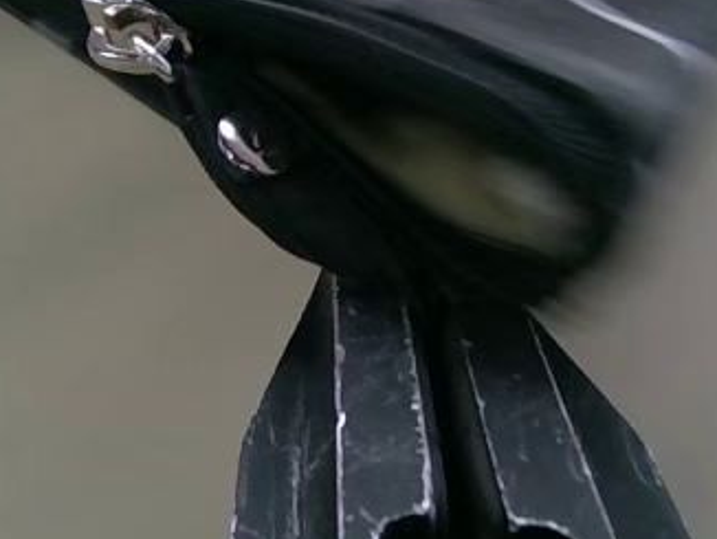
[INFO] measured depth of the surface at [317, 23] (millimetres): 74
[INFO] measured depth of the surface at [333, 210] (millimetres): 79
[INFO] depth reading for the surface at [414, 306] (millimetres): 77
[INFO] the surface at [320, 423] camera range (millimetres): 65
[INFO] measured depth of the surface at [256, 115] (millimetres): 79
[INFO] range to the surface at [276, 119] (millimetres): 79
